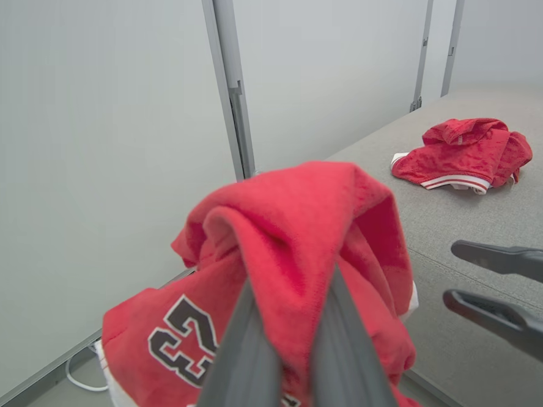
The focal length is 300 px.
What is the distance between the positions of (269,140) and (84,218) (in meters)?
0.50

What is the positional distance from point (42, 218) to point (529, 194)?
83.1 centimetres

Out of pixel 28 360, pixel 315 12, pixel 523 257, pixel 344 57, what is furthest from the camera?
pixel 344 57

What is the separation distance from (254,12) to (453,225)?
2.088 ft

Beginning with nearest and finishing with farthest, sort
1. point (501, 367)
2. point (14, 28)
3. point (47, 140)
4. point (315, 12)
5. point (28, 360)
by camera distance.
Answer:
point (501, 367) → point (14, 28) → point (47, 140) → point (28, 360) → point (315, 12)

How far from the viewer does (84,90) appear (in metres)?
0.53

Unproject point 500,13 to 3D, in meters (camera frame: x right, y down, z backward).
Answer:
(0.911, -0.762, -1.054)

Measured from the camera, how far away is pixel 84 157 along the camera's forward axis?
56.6 centimetres

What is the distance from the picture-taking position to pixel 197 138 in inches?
28.10

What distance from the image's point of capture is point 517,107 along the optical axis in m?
0.74

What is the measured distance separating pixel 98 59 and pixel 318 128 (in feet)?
2.19

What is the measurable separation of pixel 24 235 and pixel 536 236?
0.81 metres

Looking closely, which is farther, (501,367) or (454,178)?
(454,178)

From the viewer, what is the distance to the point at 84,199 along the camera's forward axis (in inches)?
23.27

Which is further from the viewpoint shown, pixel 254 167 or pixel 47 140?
pixel 254 167

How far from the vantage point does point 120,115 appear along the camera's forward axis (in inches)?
23.00

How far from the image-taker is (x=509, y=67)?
111.0cm

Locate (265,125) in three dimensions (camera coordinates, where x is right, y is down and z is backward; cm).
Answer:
(-1.4, -22.1, -84.6)

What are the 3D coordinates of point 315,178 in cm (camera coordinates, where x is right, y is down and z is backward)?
(1.5, -0.8, -9.7)

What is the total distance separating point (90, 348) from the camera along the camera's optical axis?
2.387 ft

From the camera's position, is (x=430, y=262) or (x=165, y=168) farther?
(x=165, y=168)

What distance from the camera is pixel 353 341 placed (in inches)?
2.36

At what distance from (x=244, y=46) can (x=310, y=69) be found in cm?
25.3
